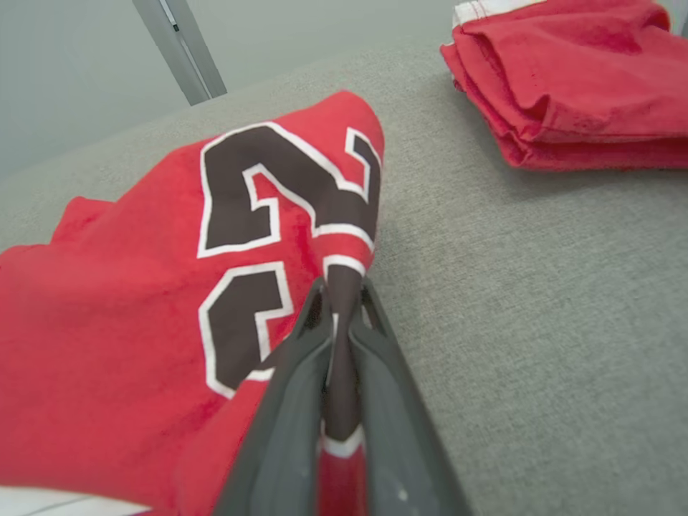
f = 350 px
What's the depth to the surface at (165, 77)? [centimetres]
About 59.6 centimetres.
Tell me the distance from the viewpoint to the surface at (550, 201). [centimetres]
17.2 centimetres.
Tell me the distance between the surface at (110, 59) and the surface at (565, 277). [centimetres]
~71.2 centimetres
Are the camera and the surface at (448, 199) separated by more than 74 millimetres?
Yes
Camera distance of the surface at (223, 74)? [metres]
0.621 metres from the camera.
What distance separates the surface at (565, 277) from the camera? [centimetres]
Approximately 14.6 centimetres.
